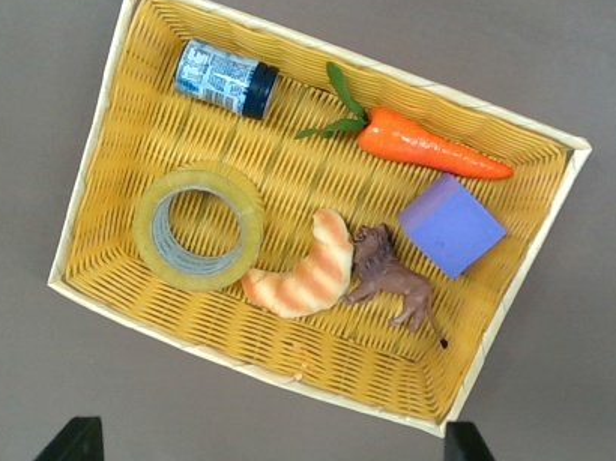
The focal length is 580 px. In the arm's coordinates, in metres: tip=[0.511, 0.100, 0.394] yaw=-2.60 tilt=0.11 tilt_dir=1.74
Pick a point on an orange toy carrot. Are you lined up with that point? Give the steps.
Orange toy carrot: pixel (389, 137)
Spot straight below the gripper: (318, 194)
Gap right in the picture ≈ 0.063 m
Gap up in the picture ≈ 0.056 m
Picture right, in the arm's axes = (cos(yaw), sin(yaw)) = (cos(-2.60), sin(-2.60)) = (-0.857, -0.516)
Picture up, in the arm's axes = (-sin(yaw), cos(yaw)) = (0.516, -0.857)
Move = gap right · picture right + gap up · picture up = 0.063 · (-0.857, -0.516) + 0.056 · (0.516, -0.857) = (-0.025, -0.081) m
Goal = tip + move = (0.511, 0.100) + (-0.025, -0.081) = (0.486, 0.019) m
Length of the move = √((-0.025)² + (-0.081)²) = 0.085 m
Lined up (within 0.02 m)? 0.085 ≥ 0.02, so no
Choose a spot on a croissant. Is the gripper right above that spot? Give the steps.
Croissant: pixel (308, 289)
Spot straight below the gripper: (318, 194)
Gap right in the picture ≈ -0.010 m
Gap up in the picture ≈ -0.082 m
Picture right, in the arm's axes = (cos(yaw), sin(yaw)) = (cos(-2.60), sin(-2.60)) = (-0.857, -0.516)
Picture up, in the arm's axes = (-sin(yaw), cos(yaw)) = (0.516, -0.857)
Move = gap right · picture right + gap up · picture up = -0.010 · (-0.857, -0.516) + (-0.082) · (0.516, -0.857) = (-0.034, 0.075) m
Goal = tip + move = (0.511, 0.100) + (-0.034, 0.075) = (0.477, 0.175) m
Length of the move = √((-0.034)² + 0.075²) = 0.082 m
Lined up (within 0.02 m)? 0.082 ≥ 0.02, so no
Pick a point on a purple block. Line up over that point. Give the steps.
Purple block: pixel (445, 221)
Spot straight below the gripper: (318, 194)
Gap right in the picture ≈ 0.107 m
Gap up in the picture ≈ -0.012 m
Picture right, in the arm's axes = (cos(yaw), sin(yaw)) = (cos(-2.60), sin(-2.60)) = (-0.857, -0.516)
Picture up, in the arm's axes = (-sin(yaw), cos(yaw)) = (0.516, -0.857)
Move = gap right · picture right + gap up · picture up = 0.107 · (-0.857, -0.516) + (-0.012) · (0.516, -0.857) = (-0.098, -0.045) m
Goal = tip + move = (0.511, 0.100) + (-0.098, -0.045) = (0.413, 0.055) m
Length of the move = √((-0.098)² + (-0.045)²) = 0.108 m
Lined up already (within 0.02 m)? 0.108 ≥ 0.02, so no
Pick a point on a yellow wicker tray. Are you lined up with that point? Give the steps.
Yellow wicker tray: pixel (341, 356)
Spot straight below the gripper: (318, 194)
Gap right in the picture ≈ 0.021 m
Gap up in the picture ≈ -0.155 m
Picture right, in the arm's axes = (cos(yaw), sin(yaw)) = (cos(-2.60), sin(-2.60)) = (-0.857, -0.516)
Picture up, in the arm's axes = (-sin(yaw), cos(yaw)) = (0.516, -0.857)
Move = gap right · picture right + gap up · picture up = 0.021 · (-0.857, -0.516) + (-0.155) · (0.516, -0.857) = (-0.098, 0.122) m
Goal = tip + move = (0.511, 0.100) + (-0.098, 0.122) = (0.413, 0.222) m
Length of the move = √((-0.098)² + 0.122²) = 0.156 m
Lined up (within 0.02 m)? 0.156 ≥ 0.02, so no
